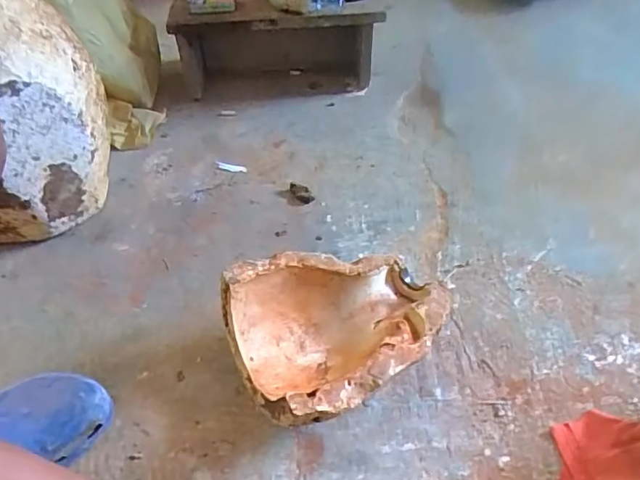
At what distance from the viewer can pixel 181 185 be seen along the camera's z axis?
0.820 m

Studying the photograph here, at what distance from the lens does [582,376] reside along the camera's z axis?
0.556 meters

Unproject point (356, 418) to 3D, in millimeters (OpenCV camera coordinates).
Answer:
(39, 189, 544)

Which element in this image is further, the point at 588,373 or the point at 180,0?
the point at 180,0

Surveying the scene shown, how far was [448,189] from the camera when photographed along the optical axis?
77.6cm

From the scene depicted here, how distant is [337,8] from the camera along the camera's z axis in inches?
33.80

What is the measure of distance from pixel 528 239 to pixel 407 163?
0.225 meters

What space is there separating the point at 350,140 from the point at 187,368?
47.3 centimetres

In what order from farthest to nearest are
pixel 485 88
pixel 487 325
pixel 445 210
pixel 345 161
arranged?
pixel 485 88
pixel 345 161
pixel 445 210
pixel 487 325

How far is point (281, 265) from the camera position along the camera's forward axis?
22.45 inches

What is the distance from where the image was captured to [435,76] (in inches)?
38.14

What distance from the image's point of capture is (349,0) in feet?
2.921

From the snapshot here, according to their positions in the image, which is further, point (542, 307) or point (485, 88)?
point (485, 88)

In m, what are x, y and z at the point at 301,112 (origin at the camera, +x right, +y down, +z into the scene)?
(-0.034, -0.233, 0.940)

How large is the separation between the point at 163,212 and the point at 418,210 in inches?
14.86

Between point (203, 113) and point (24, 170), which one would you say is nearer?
point (24, 170)

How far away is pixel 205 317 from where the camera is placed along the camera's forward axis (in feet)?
2.099

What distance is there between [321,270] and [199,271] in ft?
0.623

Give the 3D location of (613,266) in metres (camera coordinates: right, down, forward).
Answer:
(0.372, 0.034, 0.653)

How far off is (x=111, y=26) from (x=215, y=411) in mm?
704

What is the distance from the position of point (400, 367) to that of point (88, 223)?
500 millimetres

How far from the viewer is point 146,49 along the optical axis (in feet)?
3.289

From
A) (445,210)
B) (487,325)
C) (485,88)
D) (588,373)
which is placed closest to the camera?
(588,373)
